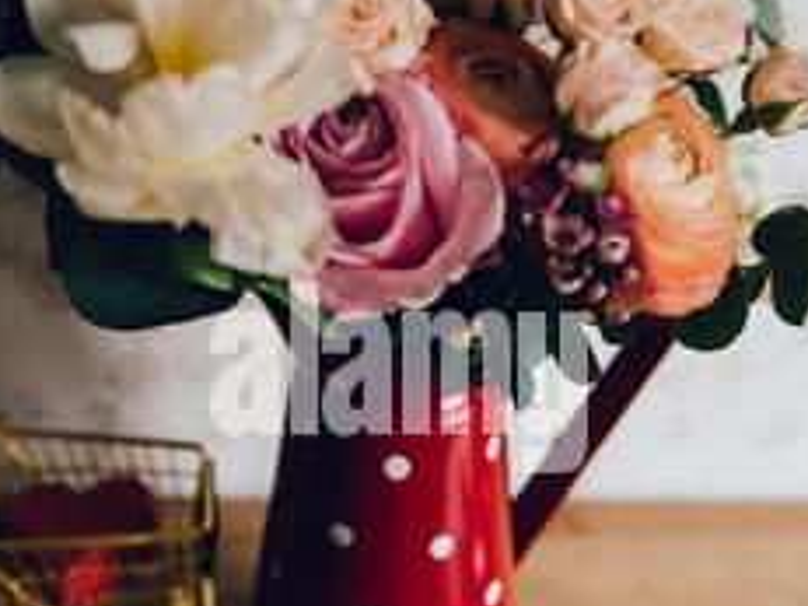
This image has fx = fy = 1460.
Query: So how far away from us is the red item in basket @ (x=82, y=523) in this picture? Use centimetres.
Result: approximately 68.7 centimetres
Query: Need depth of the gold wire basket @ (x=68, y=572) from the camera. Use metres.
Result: approximately 0.658 metres
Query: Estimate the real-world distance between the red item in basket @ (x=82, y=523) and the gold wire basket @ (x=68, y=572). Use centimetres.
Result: approximately 3.5 centimetres
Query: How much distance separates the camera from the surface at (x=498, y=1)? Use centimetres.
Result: approximately 44.3 centimetres
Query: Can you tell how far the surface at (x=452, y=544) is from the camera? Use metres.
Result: approximately 0.552 metres
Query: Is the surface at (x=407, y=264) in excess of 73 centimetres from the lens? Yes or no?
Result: no
